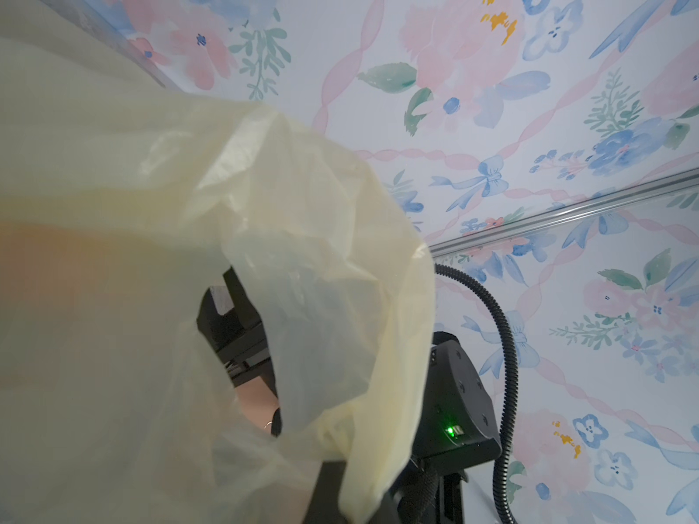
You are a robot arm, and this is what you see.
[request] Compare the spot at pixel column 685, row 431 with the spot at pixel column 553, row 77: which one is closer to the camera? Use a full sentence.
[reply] In this photo, of the spot at pixel column 685, row 431 and the spot at pixel column 553, row 77, the one closer to the camera is the spot at pixel column 553, row 77.
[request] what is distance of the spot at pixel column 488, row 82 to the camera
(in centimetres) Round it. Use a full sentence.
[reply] The estimated depth of the spot at pixel column 488, row 82 from the camera is 47 cm.
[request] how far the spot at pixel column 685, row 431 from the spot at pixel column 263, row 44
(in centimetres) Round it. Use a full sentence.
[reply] The spot at pixel column 263, row 44 lies at a distance from the spot at pixel column 685, row 431 of about 103 cm.
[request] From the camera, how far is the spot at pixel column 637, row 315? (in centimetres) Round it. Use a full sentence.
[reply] The estimated depth of the spot at pixel column 637, row 315 from the camera is 69 cm.
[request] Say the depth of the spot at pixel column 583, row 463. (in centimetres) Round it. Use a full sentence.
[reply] Relative to the camera, the spot at pixel column 583, row 463 sits at a depth of 65 cm.
